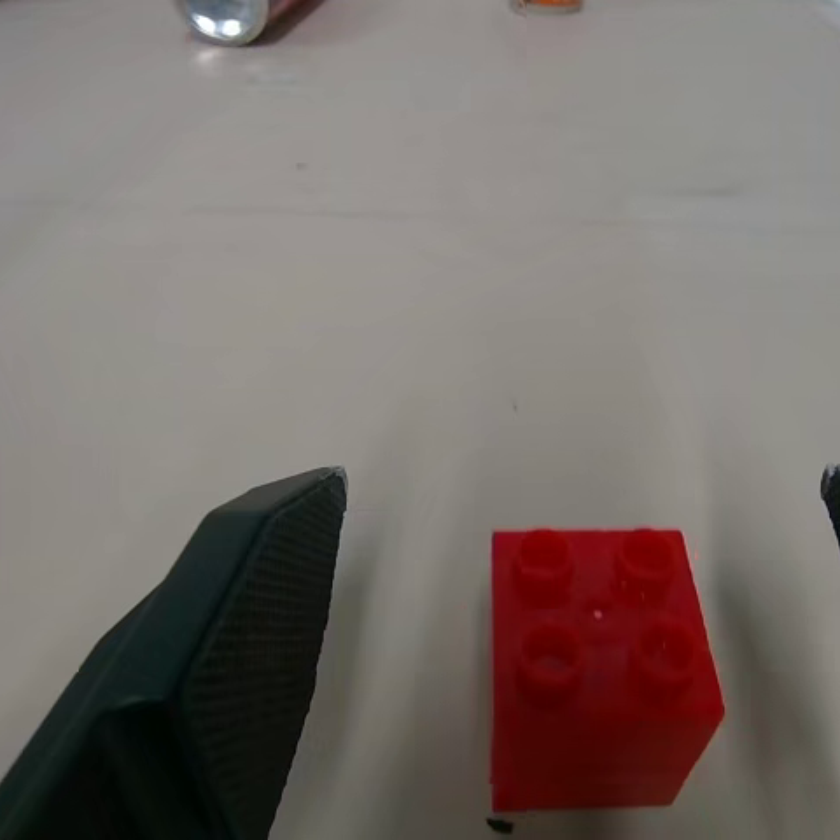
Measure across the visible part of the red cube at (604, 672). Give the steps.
Physical span ≈ 2.7 cm
Edges: (494, 672), (716, 672)
Span in the image = 716 - 494 = 222 px
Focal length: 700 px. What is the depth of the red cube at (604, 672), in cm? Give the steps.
Depth = focal length · physical span / span in the image = 700 · 2.7 / 222 = 8.5 cm
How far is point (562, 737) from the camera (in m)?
0.085
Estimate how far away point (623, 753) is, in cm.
8.9
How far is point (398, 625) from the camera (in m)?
0.124
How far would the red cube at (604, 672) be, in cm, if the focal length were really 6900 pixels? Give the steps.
Depth = focal length · physical span / span in the image = 6900 · 2.7 / 222 = 83.9 cm
